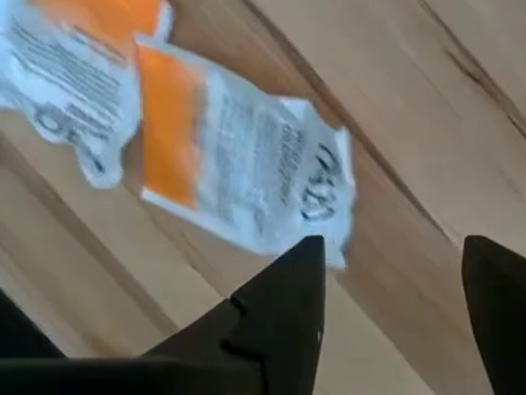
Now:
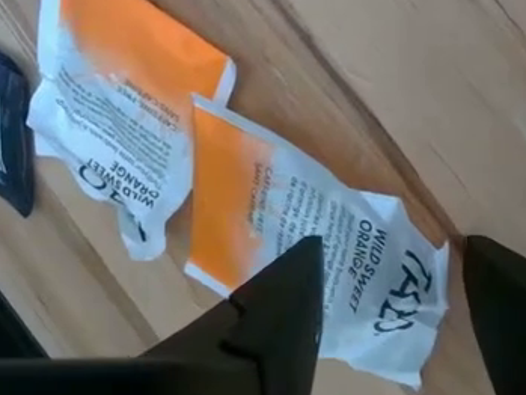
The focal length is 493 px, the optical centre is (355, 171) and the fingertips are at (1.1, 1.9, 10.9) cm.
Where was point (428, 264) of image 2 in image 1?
[336, 152]
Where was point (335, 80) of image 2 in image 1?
[252, 11]
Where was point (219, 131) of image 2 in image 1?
[161, 64]
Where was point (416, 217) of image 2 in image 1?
[321, 112]
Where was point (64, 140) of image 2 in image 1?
[19, 89]
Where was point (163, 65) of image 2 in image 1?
[107, 10]
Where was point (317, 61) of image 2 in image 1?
out of view
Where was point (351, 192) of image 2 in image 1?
[272, 100]
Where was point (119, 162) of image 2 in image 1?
[74, 102]
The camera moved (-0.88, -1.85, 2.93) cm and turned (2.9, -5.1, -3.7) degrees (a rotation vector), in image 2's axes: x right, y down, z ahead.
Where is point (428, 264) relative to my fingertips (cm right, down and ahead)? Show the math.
Same point in image 1: (336, 152)
Lens distortion: small
With the camera's turn undone = (336, 152) rotated by (-2.9, 5.1, 3.7) degrees = (380, 177)
Parallax in y = 177 − 264 = -87 px
Pixels from centre = 177 − 171 = 6 px
Depth = (focal length × move down − pixels from centre × move ahead) ÷ parallax = (493 × (-1.85) − 6 × 2.93) ÷ (-87) = (-912.05 − 17.58) ÷ (-87) = -929.63 ÷ (-87) = 10.7 cm
Right of the camera = (x − centre x) × depth ÷ focal length = (428 − 355) × 10.7 ÷ 493 = 1.6 cm
Down from the camera = (y − centre y) × depth ÷ focal length = (264 − 171) × 10.7 ÷ 493 = 2.0 cm
From the fingertips = (right, down, depth) − fingertips = (1.6, 2.0, 10.7) − (1.1, 1.9, 10.9) = (0.5, 0.1, -0.2) cm
Between the fingers? yes
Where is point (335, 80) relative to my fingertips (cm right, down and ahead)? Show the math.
Same point in image 1: (252, 11)
Lens distortion: small
With the camera's turn undone = (252, 11) rotated by (-2.9, 5.1, 3.7) degrees = (308, 35)
Parallax in y = 35 − 80 = -45 px
Pixels from centre = 35 − 171 = -136 px
Depth = (focal length × move down − pixels from centre × move ahead) ÷ parallax = (493 × (-1.85) − (-136) × 2.93) ÷ (-45) = (-912.05 − (-398.48)) ÷ (-45) = -513.57 ÷ (-45) = 11.4 cm
Right of the camera = (x − centre x) × depth ÷ focal length = (335 − 355) × 11.4 ÷ 493 = -0.5 cm
Down from the camera = (y − centre y) × depth ÷ focal length = (80 − 171) × 11.4 ÷ 493 = -2.1 cm
From the fingertips = (right, down, depth) − fingertips = (-0.5, -2.1, 11.4) − (1.1, 1.9, 10.9) = (-1.6, -4.0, 0.5) cm
Between the fingers? no
